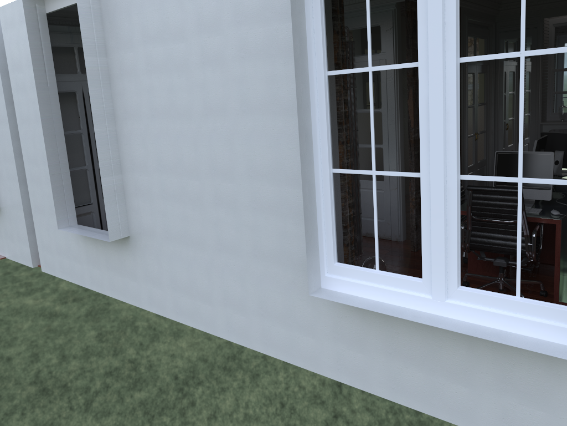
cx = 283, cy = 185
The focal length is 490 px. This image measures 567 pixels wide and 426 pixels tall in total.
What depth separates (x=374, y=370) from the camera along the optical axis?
3.02 metres

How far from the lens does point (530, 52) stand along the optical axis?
2.07m

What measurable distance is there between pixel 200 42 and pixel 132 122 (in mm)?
1087

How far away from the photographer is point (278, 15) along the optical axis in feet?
9.79

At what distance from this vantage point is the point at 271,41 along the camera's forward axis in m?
3.06

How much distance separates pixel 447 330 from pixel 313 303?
0.90 meters

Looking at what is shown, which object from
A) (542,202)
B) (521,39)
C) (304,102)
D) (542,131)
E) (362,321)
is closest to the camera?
(521,39)

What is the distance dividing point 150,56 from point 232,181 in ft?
4.04

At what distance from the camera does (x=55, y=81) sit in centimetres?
482

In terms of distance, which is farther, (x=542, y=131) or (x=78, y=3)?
(x=542, y=131)

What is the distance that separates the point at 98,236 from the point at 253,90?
2.30 metres

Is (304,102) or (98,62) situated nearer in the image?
(304,102)

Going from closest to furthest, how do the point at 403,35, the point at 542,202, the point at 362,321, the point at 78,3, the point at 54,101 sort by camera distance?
the point at 362,321
the point at 78,3
the point at 542,202
the point at 54,101
the point at 403,35

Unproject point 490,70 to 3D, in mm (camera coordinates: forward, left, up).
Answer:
(7301, -3088, 1707)

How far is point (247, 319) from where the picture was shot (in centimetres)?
367

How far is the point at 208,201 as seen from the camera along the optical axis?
3713 mm

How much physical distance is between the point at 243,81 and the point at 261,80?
15 centimetres

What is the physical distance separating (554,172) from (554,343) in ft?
13.2

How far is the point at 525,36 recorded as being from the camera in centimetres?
706

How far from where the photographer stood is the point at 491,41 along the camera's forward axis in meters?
7.22

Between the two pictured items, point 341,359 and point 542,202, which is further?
point 542,202

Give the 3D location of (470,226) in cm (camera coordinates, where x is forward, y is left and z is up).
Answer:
(416, -159, -35)

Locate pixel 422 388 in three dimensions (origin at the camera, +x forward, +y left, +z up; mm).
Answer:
(2825, -799, -1164)
